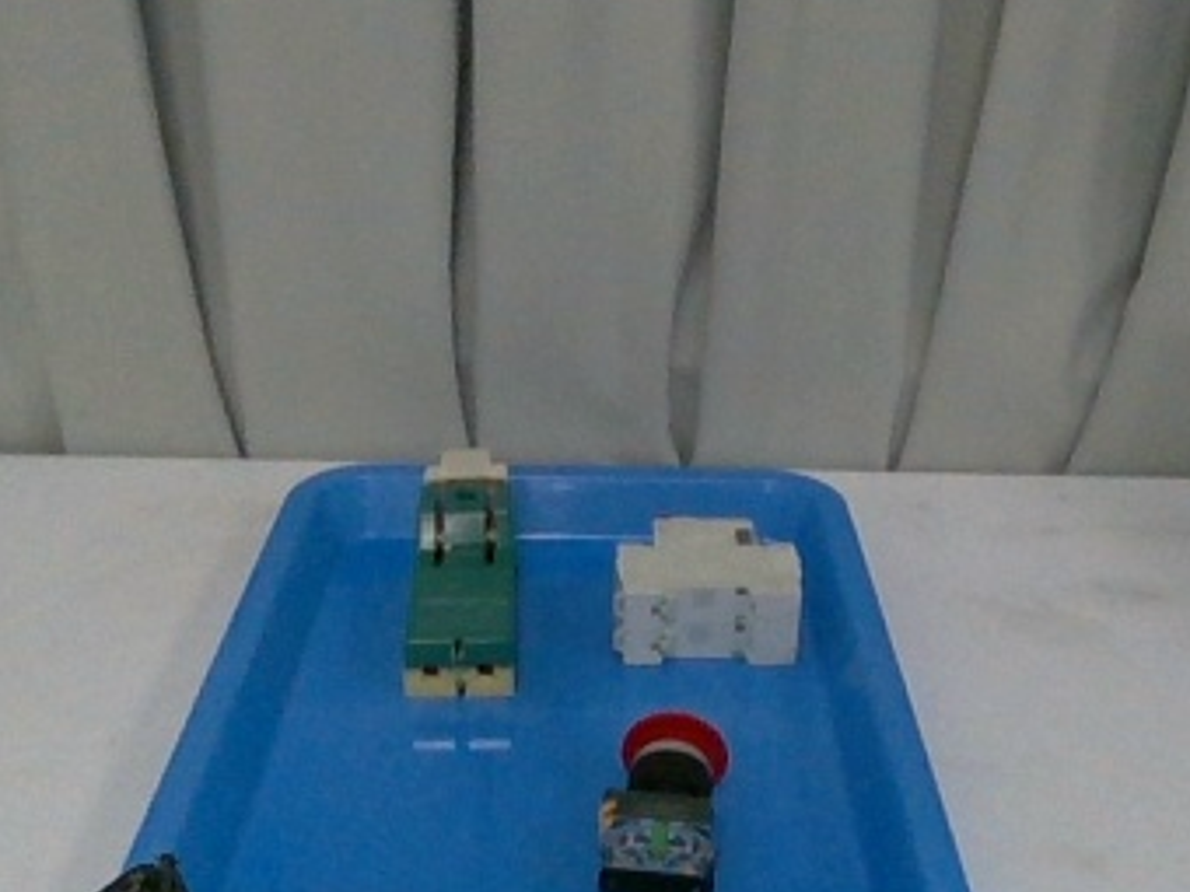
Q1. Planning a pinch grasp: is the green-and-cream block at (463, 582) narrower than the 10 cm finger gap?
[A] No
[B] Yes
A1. [B] Yes

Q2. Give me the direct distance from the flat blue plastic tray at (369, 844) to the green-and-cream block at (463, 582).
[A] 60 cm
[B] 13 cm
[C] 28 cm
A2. [B] 13 cm

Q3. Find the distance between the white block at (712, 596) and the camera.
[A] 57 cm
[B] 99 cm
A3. [A] 57 cm

